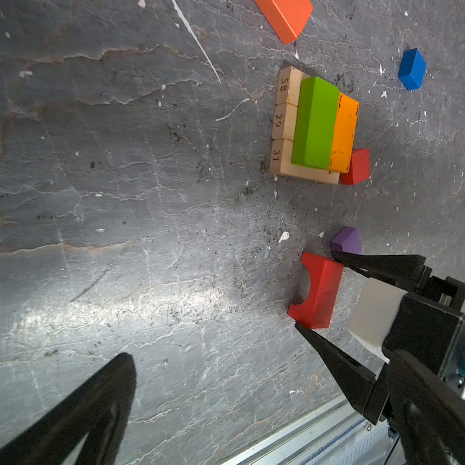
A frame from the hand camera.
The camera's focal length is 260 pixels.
If the blue cube at pixel (411, 71) slid straight toward the gripper, which way would it move across this image, right or left?
Left.
Turned a quarter turn clockwise, would the blue cube at pixel (411, 71) sit above the green bar in the picture?
No.
If an object at the centre and the green bar were listed from left to right, would the green bar be listed after or before the centre object?
After.
If the gripper must move toward the red cube at pixel (360, 170), should it shift left or right in the camera image?
Right.
Suppose the image is mirrored top-to-bottom; is the red cube at pixel (360, 170) then positioned higher in it than the green bar?
Yes.
Using the usual image convention with the origin at the top-left corner, which has a smaller row index: the purple cube at pixel (347, 243) or the red cube at pixel (360, 170)?
The red cube.
